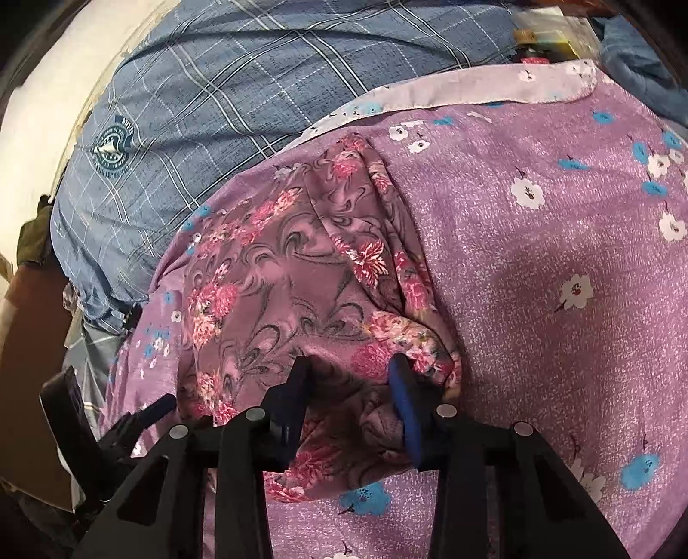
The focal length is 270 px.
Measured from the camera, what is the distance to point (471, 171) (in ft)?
0.451

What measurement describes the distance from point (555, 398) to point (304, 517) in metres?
0.131

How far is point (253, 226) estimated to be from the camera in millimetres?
195

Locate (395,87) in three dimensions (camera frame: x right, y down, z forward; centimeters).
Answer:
(5.3, -23.7, 23.1)

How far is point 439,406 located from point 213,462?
2.88 inches

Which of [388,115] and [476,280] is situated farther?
[388,115]

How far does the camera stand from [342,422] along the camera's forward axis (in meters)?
0.098

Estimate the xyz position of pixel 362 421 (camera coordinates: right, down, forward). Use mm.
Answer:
(5, 50, 96)

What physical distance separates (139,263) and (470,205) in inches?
22.43

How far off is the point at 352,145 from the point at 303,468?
24.5 cm

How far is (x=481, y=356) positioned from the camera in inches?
3.91

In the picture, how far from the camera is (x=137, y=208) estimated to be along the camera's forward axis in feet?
1.155

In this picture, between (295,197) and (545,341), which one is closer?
(545,341)

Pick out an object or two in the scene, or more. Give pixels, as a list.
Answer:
- round teal emblem [113,148]

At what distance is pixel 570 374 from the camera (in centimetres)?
7.3

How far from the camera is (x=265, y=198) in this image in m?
0.240

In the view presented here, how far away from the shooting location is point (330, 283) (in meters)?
0.130

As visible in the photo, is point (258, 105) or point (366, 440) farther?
point (258, 105)
